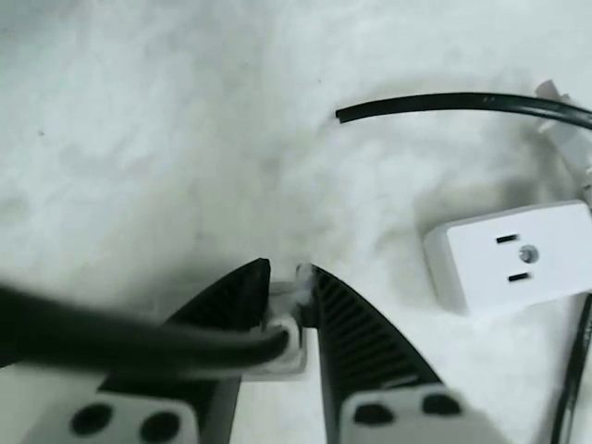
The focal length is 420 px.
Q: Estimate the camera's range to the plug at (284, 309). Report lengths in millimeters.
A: 122 millimeters
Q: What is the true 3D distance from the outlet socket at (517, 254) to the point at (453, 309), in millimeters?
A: 24 millimeters
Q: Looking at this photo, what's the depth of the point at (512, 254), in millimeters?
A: 116 millimeters
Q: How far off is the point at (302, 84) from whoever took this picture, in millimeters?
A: 149 millimeters
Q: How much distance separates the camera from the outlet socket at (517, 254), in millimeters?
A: 116 millimeters
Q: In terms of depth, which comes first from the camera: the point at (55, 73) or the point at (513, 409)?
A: the point at (513, 409)
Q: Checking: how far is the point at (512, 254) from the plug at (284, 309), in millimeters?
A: 65 millimeters
